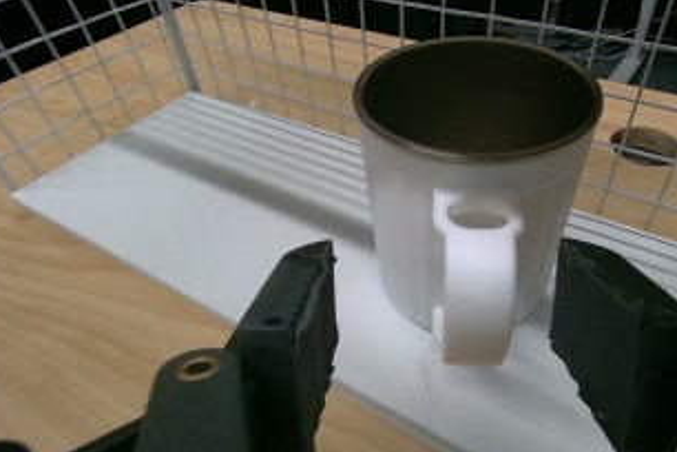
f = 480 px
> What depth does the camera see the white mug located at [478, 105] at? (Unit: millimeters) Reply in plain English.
The white mug located at [478, 105] has a depth from the camera of 214 millimeters.
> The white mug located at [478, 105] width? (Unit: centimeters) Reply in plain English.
The estimated width of the white mug located at [478, 105] is 7.5 centimeters.
